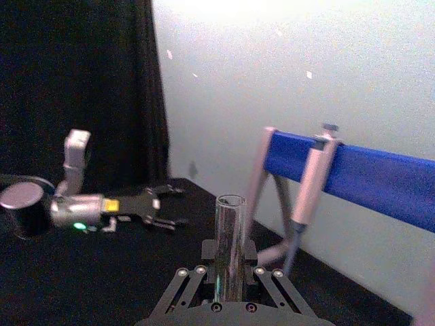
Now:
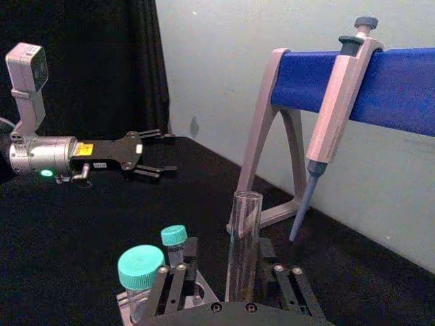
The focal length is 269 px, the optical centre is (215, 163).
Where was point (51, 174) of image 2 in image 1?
[82, 226]
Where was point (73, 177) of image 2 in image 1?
[102, 229]
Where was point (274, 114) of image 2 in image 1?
[267, 176]
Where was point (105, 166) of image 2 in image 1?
[128, 219]
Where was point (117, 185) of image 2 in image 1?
[129, 228]
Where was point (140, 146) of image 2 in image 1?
[156, 201]
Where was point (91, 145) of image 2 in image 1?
[117, 202]
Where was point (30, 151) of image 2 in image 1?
[68, 208]
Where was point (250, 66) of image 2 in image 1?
[244, 126]
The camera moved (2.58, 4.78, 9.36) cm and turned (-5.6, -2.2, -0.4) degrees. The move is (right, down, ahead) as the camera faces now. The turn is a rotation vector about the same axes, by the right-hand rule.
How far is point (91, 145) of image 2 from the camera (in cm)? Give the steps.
Same point in image 1: (117, 202)
Lens distortion: small
Corrected for the turn = (117, 202) rotated by (5.6, 2.2, 0.4) degrees = (129, 174)
Shift in x = 129 - 91 = 38 px
Pixels from centre = 129 - 215 = -86 px
Depth = (focal length × move right - pixels from centre × move ahead) / shift = (269 × 2.58 - (-86) × 9.36) / 38 = (694.02 - (-804.96)) / 38 = 1498.98 / 38 = 39.4 cm
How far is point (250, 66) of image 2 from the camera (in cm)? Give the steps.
Same point in image 1: (244, 126)
Lens distortion: small
Corrected for the turn = (244, 126) rotated by (5.6, 2.2, 0.4) degrees = (256, 99)
Shift in y = 99 - 66 = 33 px
Pixels from centre = 99 - 163 = -64 px
Depth = (focal length × move down - pixels from centre × move ahead) / shift = (269 × 4.78 - (-64) × 9.36) / 33 = (1285.82 - (-599.04)) / 33 = 1884.86 / 33 = 57.1 cm
